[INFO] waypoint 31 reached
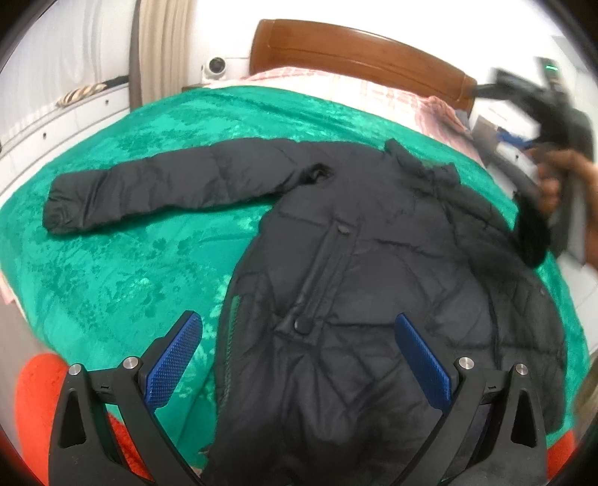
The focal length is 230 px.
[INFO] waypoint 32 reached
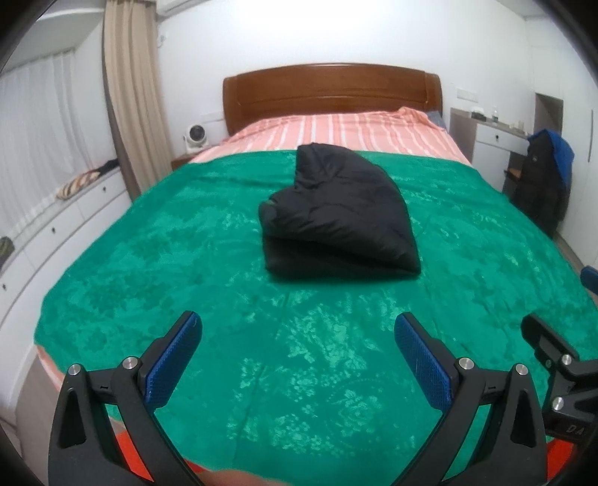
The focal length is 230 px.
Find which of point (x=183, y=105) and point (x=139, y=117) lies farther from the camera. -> Point (x=183, y=105) is further.
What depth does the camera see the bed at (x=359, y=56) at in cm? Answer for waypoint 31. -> About 125.8 centimetres from the camera.
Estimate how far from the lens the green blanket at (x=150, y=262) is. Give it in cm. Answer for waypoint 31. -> Estimated at 20.0 centimetres.
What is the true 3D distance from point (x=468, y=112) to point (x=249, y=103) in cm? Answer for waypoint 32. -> Close to 189.9 centimetres.
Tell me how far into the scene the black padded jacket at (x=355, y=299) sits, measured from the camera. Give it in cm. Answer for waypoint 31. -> Looks like 18.2 centimetres.
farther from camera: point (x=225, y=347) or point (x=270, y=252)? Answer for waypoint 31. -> The farther one is point (x=270, y=252).
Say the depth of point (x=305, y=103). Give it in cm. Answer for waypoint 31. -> It's about 82.0 centimetres away.
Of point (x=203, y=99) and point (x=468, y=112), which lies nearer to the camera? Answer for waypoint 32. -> Point (x=468, y=112), by the look of it.
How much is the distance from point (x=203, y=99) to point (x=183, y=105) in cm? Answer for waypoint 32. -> Estimated: 26.1 centimetres.
